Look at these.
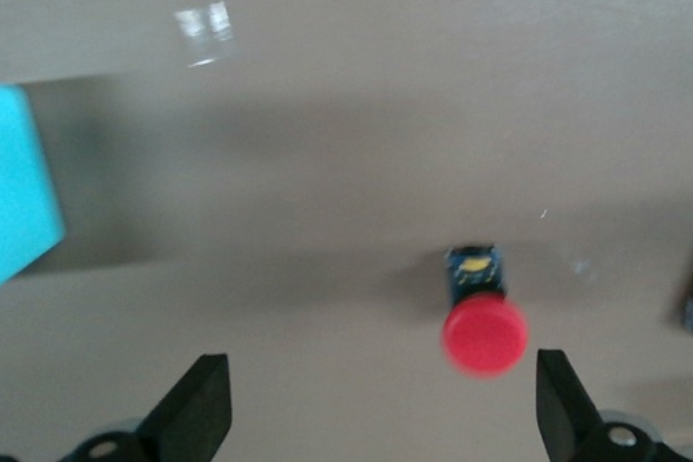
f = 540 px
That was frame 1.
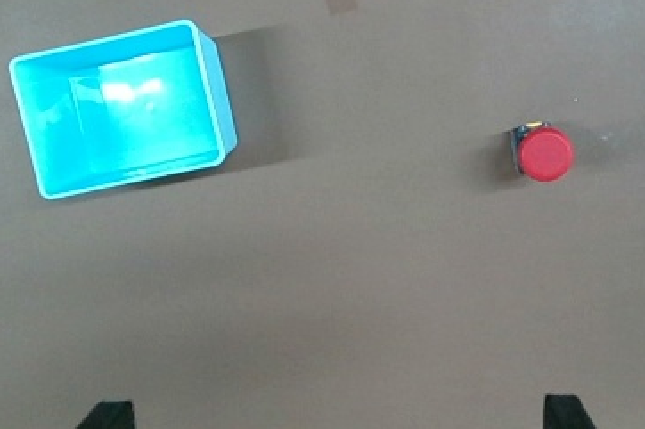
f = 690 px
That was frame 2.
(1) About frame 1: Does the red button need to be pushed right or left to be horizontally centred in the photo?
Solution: left
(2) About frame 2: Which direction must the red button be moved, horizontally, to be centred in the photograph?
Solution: left
